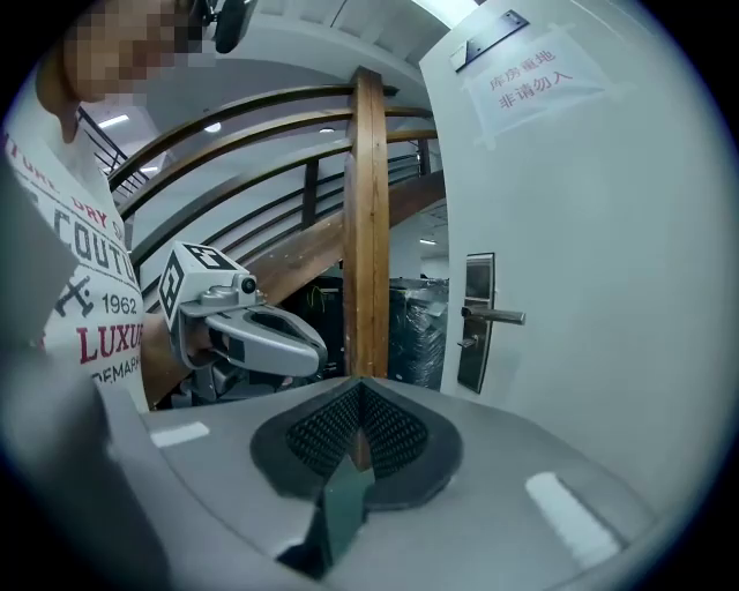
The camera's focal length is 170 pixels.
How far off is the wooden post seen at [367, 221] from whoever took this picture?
approximately 69.2 cm

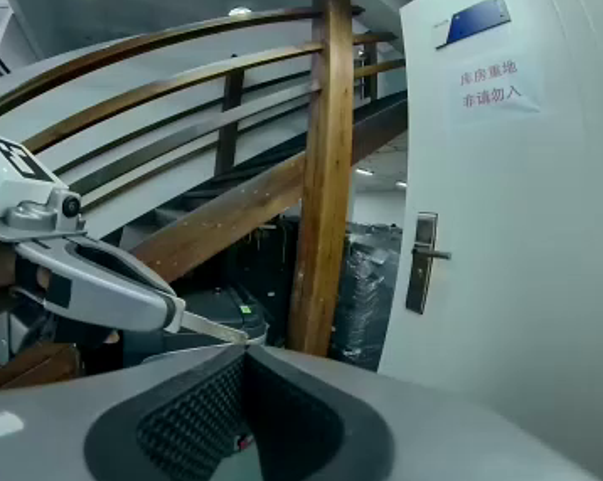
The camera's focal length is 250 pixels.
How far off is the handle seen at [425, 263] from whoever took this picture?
approximately 86.3 cm

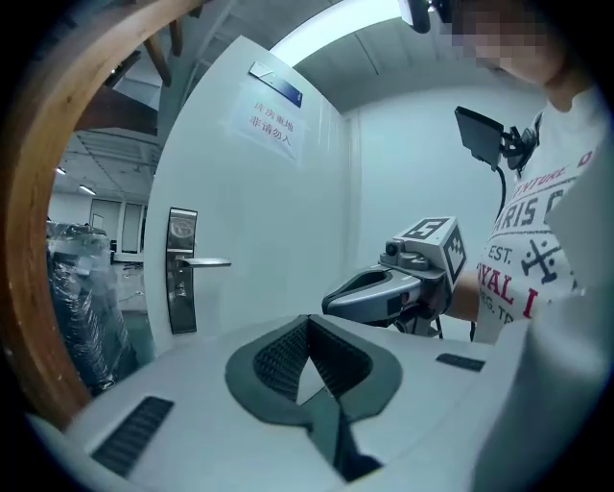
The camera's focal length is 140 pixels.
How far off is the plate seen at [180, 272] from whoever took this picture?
approximately 30.5 cm

